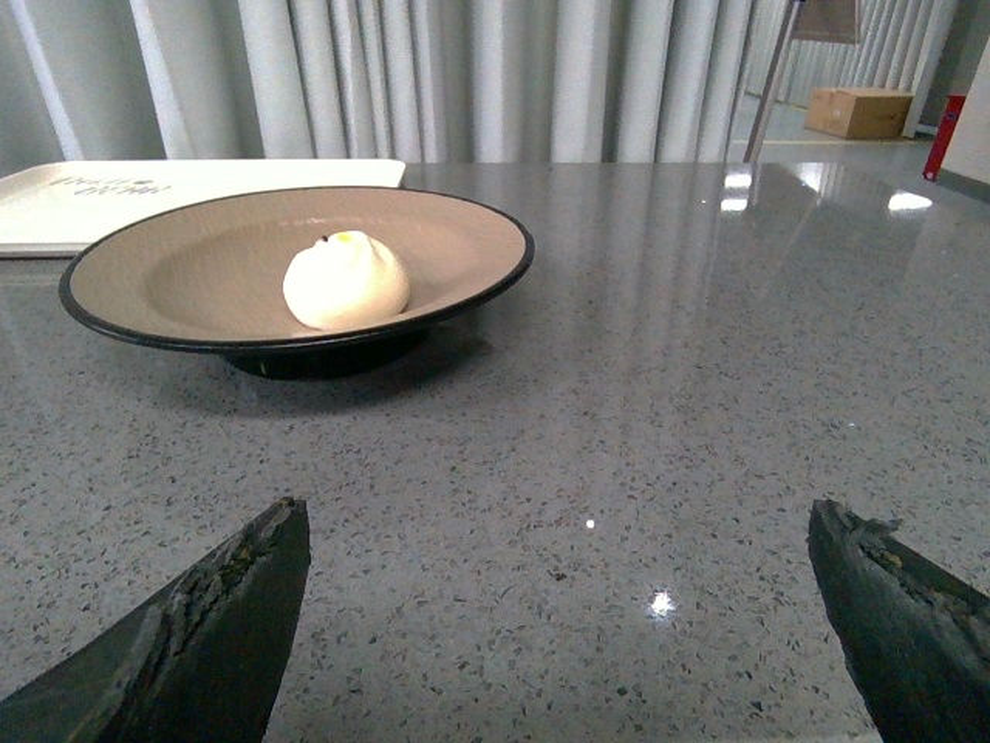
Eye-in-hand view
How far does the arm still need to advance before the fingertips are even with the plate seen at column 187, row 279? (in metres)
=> 0.238 m.
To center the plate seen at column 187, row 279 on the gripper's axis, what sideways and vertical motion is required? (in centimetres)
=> Left: 17.6 cm; down: 5.0 cm.
